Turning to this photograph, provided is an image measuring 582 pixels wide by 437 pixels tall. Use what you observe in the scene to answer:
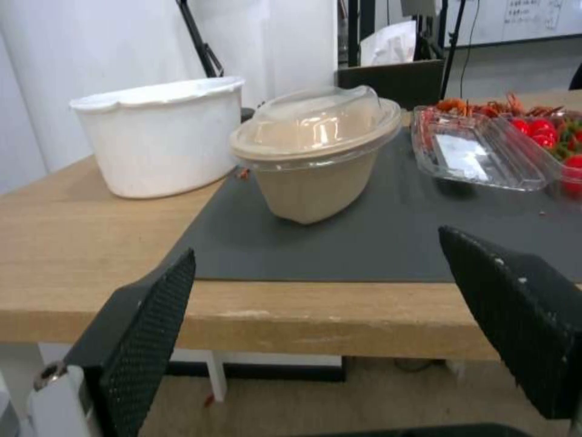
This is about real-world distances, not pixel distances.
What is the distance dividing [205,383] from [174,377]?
13.8cm

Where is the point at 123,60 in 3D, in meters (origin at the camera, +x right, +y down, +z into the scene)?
(-0.454, -0.326, 0.794)

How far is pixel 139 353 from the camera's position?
0.080 m

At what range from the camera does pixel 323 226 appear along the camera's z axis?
269mm

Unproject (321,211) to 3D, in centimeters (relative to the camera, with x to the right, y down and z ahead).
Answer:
(2.8, -0.6, 26.4)

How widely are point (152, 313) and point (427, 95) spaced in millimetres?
699

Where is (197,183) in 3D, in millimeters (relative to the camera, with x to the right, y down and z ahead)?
(-121, -36, 383)

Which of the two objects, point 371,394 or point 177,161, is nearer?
point 177,161

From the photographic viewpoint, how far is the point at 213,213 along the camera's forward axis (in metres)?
0.319

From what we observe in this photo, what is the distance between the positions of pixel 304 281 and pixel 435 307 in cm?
8.5

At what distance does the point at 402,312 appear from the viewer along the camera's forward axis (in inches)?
6.99

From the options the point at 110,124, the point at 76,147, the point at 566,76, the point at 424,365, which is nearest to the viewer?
the point at 110,124

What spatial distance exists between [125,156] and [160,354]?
0.309 m

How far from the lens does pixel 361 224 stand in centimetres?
26.6

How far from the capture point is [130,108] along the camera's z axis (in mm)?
316

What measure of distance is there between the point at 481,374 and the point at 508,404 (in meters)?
0.101

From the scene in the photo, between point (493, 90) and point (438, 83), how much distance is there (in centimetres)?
248.1

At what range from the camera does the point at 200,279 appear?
229mm

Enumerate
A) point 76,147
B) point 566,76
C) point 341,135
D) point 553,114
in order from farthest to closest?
point 566,76 → point 76,147 → point 553,114 → point 341,135

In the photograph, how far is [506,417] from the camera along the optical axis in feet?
3.000

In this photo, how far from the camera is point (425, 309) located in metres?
0.178

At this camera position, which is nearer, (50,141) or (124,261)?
(124,261)

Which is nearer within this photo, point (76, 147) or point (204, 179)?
point (204, 179)
